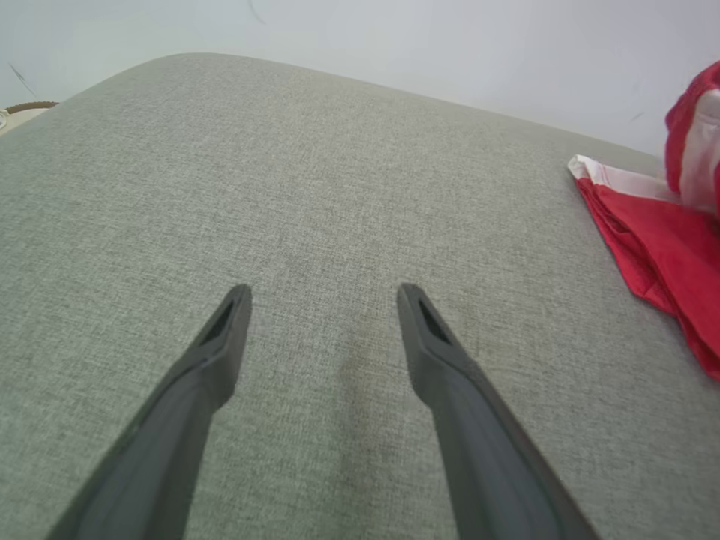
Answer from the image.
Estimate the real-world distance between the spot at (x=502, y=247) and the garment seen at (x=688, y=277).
~9.1 centimeters
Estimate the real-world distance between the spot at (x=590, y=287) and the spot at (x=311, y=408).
~14.8 centimeters
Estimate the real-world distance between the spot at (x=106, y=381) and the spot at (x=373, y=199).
~15.0 centimeters
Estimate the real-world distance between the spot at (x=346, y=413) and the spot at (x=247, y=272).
~7.1 centimeters
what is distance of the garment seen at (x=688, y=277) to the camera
~19.4 centimeters
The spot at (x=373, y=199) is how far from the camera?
~20.5 centimeters
